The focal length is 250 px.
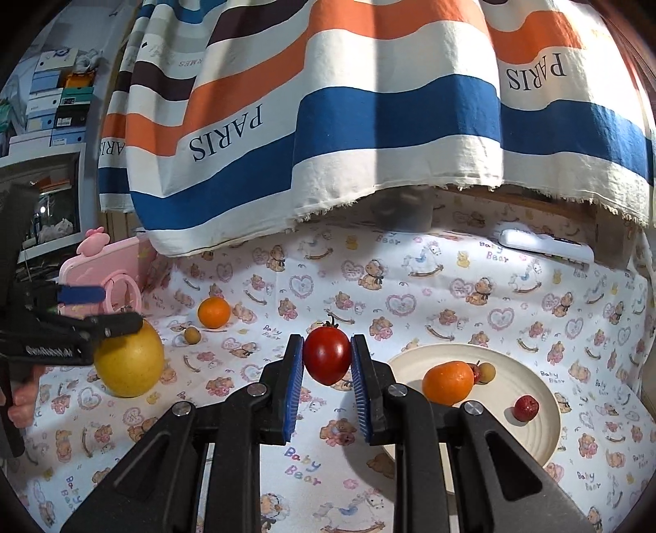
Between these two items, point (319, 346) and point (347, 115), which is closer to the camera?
point (319, 346)

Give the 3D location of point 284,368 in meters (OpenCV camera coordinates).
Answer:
(-0.017, 0.036, 0.091)

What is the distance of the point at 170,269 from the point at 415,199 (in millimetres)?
440

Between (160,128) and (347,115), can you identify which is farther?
(160,128)

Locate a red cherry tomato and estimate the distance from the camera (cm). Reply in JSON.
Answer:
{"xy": [327, 355], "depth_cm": 11.3}

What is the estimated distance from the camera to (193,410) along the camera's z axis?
2.53 inches

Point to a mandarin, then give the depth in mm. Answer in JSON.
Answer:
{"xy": [448, 383], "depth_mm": 183}

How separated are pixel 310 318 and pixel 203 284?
0.20 meters

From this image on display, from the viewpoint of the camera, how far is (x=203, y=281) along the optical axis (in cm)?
38.4

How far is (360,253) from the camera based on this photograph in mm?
292

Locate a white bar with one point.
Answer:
(545, 246)

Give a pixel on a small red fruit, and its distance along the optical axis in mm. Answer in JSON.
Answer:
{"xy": [526, 407], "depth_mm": 154}

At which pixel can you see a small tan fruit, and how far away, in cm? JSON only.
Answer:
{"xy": [487, 372], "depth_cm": 21.7}

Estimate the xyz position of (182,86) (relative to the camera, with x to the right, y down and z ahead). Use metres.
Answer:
(-0.274, -0.357, 0.310)

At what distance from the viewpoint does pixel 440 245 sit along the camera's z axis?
0.26 meters

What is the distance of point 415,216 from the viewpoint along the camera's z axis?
29.1 centimetres

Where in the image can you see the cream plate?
(545, 435)

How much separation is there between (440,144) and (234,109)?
26.8 cm

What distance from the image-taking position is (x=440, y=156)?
0.20 m

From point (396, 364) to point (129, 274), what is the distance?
46.0cm

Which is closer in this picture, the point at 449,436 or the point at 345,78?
the point at 449,436

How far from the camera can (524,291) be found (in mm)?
230

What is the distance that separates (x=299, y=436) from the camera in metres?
0.18
